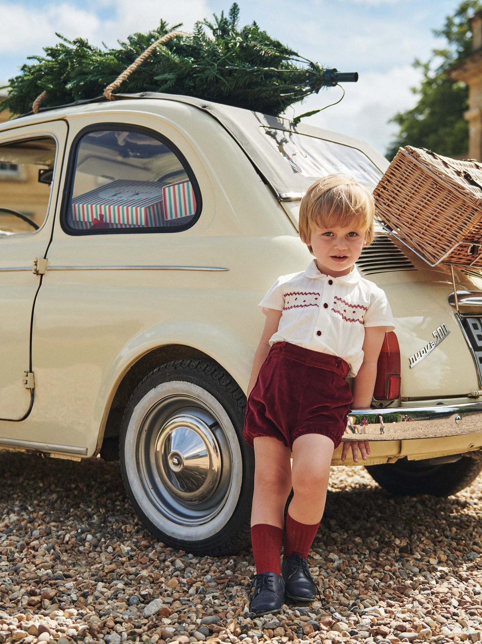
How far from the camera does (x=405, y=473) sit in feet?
12.6

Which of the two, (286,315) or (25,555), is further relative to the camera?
(25,555)

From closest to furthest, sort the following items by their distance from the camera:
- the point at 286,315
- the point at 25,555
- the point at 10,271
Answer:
the point at 286,315 → the point at 25,555 → the point at 10,271

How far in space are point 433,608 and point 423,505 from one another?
1366 millimetres

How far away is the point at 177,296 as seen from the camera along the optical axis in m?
2.80

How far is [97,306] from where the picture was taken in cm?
302

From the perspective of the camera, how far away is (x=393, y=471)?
3879 mm

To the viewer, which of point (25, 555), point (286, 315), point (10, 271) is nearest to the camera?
point (286, 315)

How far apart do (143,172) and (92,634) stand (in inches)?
79.1

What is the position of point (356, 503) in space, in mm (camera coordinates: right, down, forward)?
(674, 1054, 3789)

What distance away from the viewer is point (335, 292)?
2.42 metres

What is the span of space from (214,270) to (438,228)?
935mm

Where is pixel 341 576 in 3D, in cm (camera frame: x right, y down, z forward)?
(41, 105, 268)

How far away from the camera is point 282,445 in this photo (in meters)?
2.40

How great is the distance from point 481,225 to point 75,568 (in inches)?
85.5

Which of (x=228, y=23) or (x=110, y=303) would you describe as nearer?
(x=110, y=303)

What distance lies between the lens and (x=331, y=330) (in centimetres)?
238

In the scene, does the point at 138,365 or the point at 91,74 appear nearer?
the point at 138,365

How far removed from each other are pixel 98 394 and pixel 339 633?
1446mm

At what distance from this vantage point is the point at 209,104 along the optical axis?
3068mm

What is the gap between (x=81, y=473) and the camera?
14.1 ft

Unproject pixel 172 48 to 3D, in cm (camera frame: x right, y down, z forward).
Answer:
(-40, -158, 376)

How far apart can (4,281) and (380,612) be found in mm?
2395
